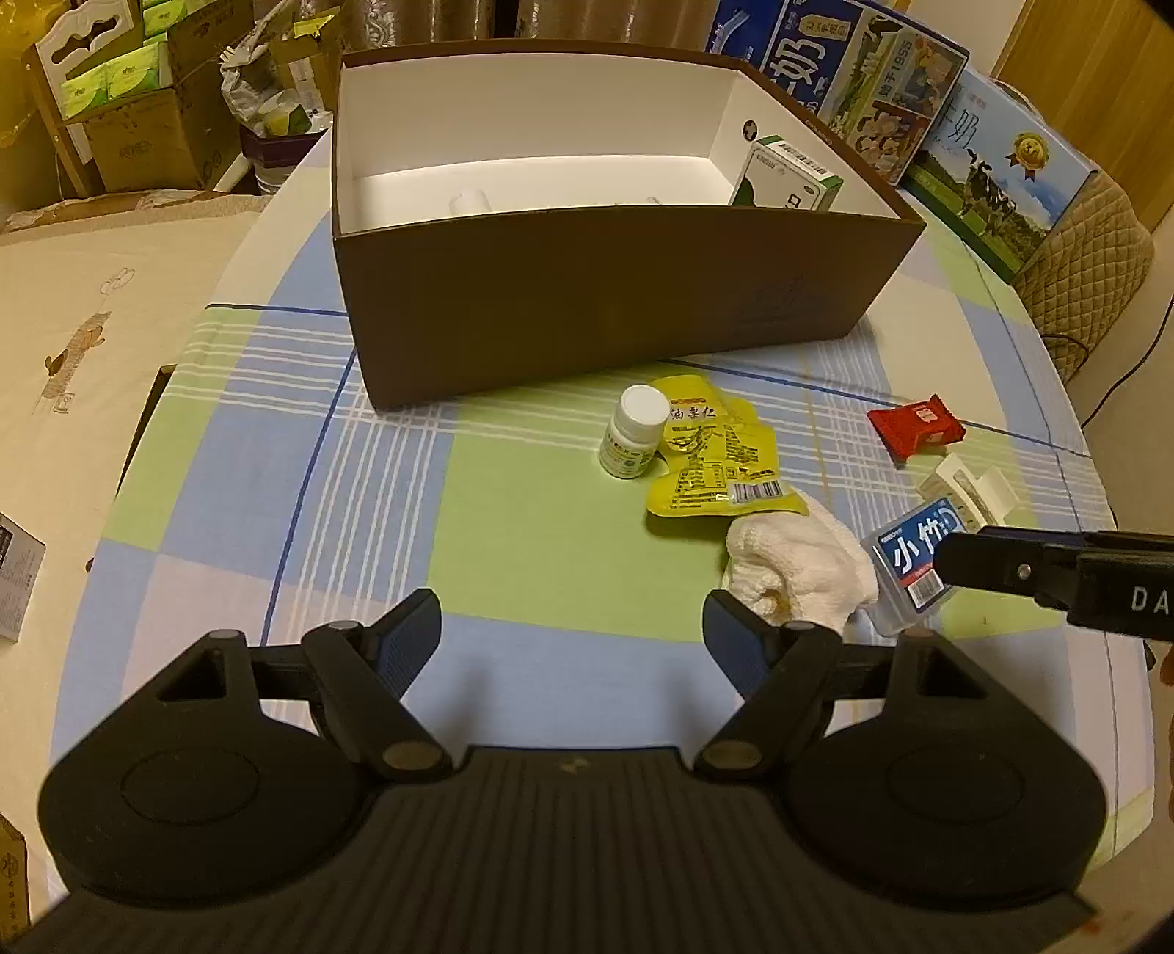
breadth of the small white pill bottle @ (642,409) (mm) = 25
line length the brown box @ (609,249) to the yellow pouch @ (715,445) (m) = 0.114
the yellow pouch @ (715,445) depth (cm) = 27.9
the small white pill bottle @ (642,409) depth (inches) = 10.0
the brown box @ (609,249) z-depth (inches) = 9.1
